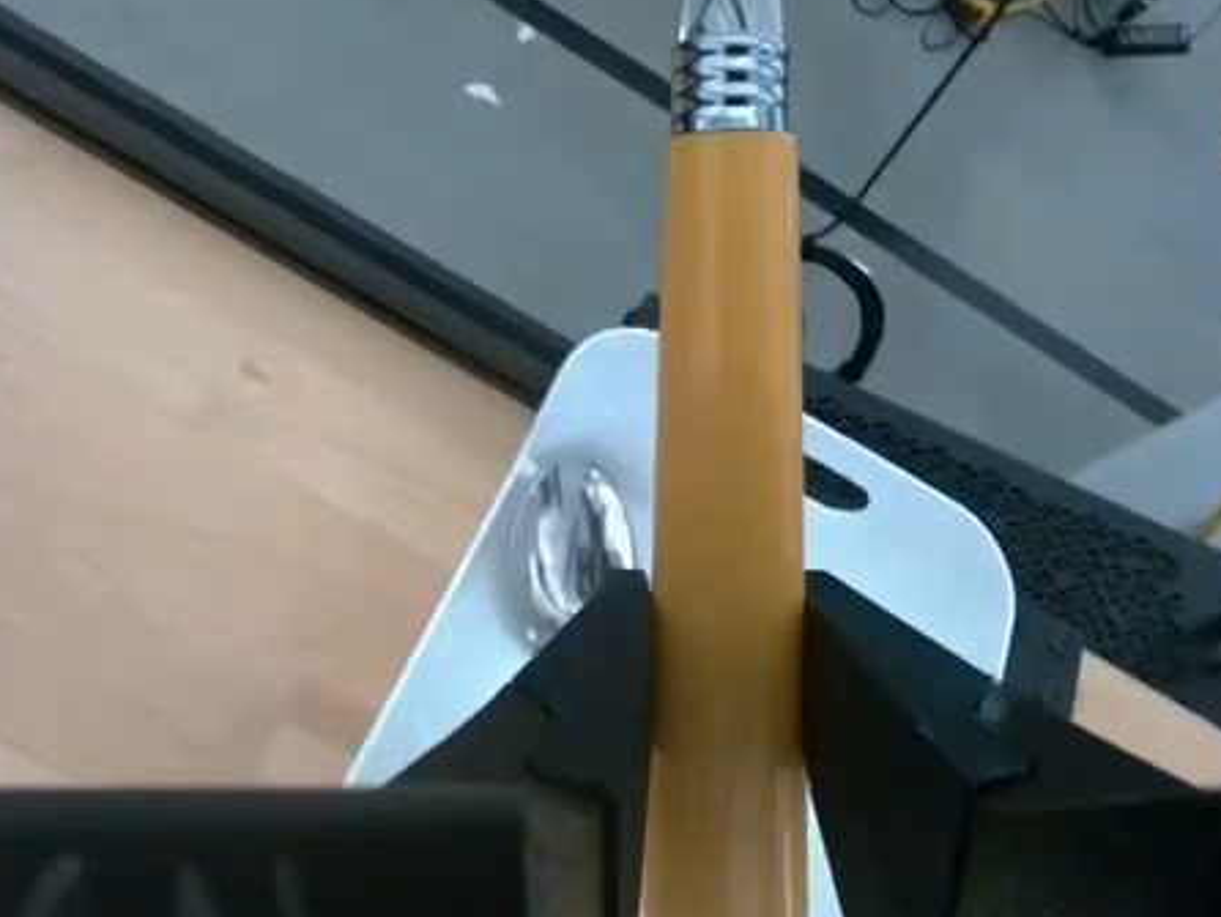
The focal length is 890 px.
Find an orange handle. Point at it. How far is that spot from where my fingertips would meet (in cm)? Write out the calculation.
Where the fingertips would meet: pixel (719, 605), depth ≈ 10.9 cm
Orange handle: pixel (726, 869), depth ≈ 8.8 cm
Ahead = object depth - fingertip depth = 8.8 - 10.9 = -2.1 cm
Right of the fingertips ≈ -0.1 cm
Down from the fingertips ≈ 2.3 cm
Straight-line distance = sqrt(ahead^2 + right^2 + down^2) = sqrt((-2.1)^2 + (-0.1)^2 + 2.3^2) = 3.1 cm
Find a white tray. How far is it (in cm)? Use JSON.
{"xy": [910, 548], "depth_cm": 26.4}
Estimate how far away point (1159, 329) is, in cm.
192.7
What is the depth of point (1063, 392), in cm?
173.8
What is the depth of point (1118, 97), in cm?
224.9
